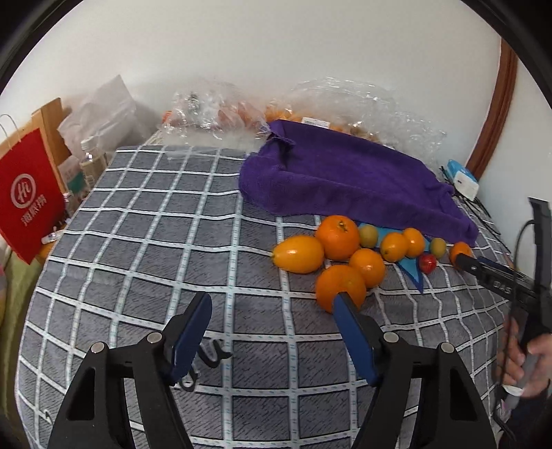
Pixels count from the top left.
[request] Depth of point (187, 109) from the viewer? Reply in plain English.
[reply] The estimated depth of point (187, 109) from the camera is 0.288 m.
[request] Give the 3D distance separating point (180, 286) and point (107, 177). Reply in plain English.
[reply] Point (180, 286) and point (107, 177) sit about 0.214 m from each other.
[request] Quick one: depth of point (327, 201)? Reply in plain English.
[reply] The estimated depth of point (327, 201) from the camera is 0.221 m.
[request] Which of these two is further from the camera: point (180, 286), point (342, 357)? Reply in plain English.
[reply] Comparing point (180, 286) with point (342, 357), the object at greater depth is point (180, 286).
